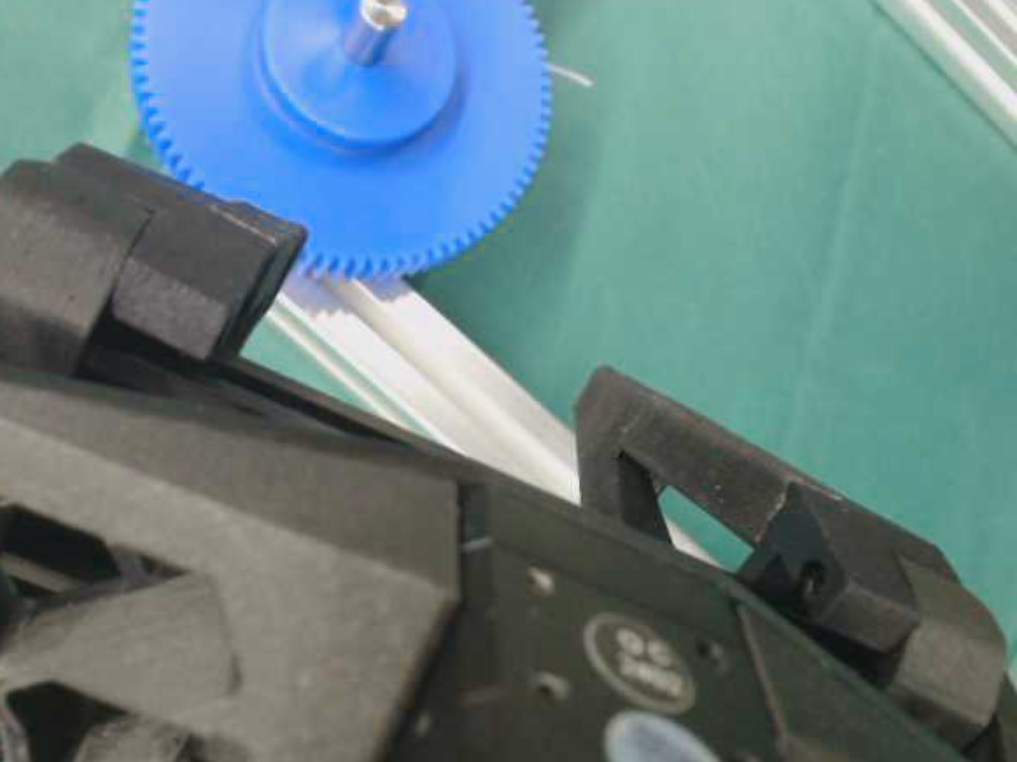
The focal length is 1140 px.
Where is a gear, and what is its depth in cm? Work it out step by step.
Pixel: (424, 163)
Endpoints: (140, 116), (550, 116)
Size in the image = 550 - 140 = 410 px
True size ≈ 11.6 cm
Depth = focal length × true size / size in the image = 1140 × 11.6 / 410 = 32.3 cm
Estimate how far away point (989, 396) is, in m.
0.389
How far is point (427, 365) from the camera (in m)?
0.324
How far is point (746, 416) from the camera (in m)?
0.356
